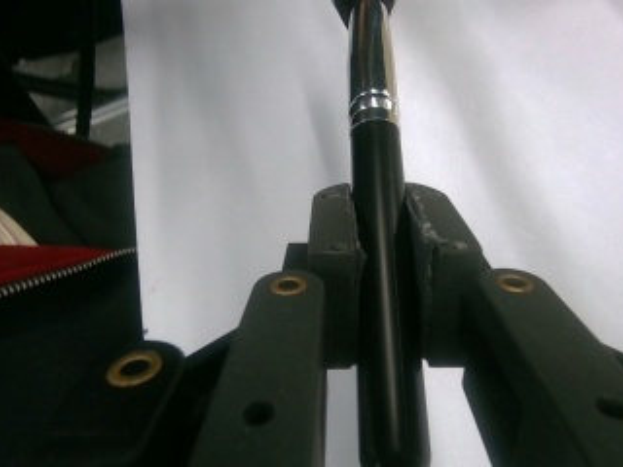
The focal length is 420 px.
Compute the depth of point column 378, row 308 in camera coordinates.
Approximately 85 mm.

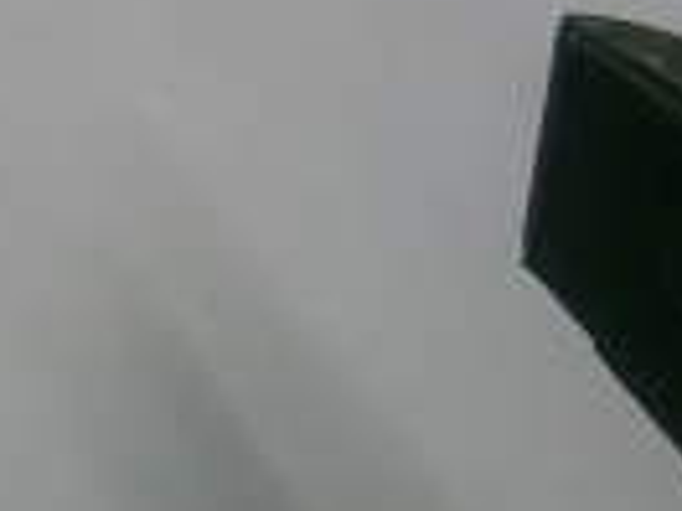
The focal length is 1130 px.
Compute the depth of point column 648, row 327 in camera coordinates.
Approximately 96 mm.

